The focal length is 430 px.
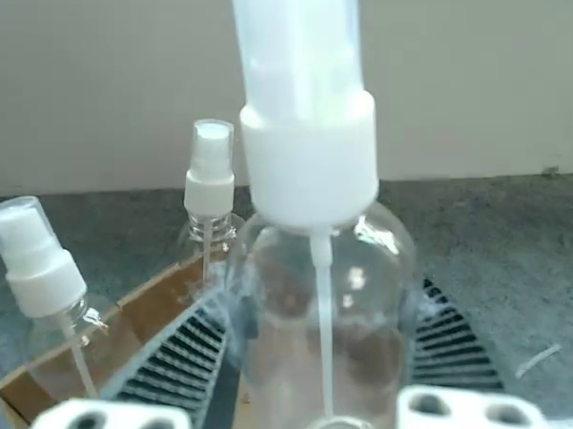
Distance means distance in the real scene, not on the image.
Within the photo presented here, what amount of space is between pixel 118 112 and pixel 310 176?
350 mm

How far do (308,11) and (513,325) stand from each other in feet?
0.90

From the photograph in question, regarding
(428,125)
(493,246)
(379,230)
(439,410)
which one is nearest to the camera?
(439,410)

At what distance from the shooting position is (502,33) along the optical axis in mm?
337

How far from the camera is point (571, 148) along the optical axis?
1.280ft

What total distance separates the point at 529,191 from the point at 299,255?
1.238 feet

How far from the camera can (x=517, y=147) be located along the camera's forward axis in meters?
0.39

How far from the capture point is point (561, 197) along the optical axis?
385 mm

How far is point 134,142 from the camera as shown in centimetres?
40.3

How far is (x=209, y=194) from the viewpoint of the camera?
213 mm

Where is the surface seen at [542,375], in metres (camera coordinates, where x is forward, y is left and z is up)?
(0.251, -0.148, -0.093)

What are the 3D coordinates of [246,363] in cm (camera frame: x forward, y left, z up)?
(10.5, 1.0, -3.6)

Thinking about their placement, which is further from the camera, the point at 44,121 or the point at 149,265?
the point at 44,121

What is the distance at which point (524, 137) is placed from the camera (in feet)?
1.27

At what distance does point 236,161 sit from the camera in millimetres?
414

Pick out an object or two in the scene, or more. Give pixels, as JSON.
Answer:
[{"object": "clear bottle", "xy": [320, 304]}]

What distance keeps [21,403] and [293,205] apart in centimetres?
22.4

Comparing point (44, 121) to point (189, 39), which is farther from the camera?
point (44, 121)
